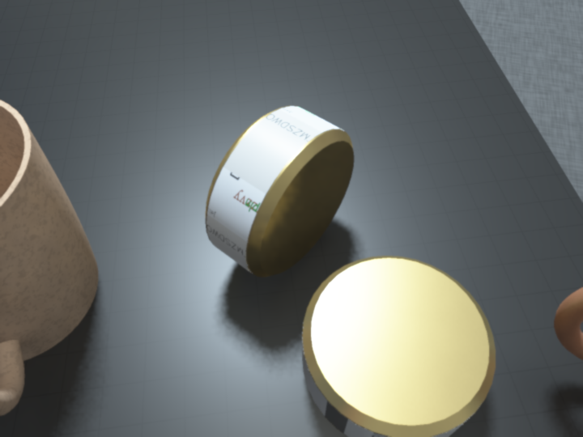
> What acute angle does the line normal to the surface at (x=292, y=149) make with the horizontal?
about 86 degrees
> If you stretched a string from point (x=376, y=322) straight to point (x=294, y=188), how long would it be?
about 0.070 m
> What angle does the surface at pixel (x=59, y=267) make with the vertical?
about 3 degrees
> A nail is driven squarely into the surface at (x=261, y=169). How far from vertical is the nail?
about 24 degrees
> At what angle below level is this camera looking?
about 54 degrees
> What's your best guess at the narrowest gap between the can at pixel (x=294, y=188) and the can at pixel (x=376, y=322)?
about 0.026 m
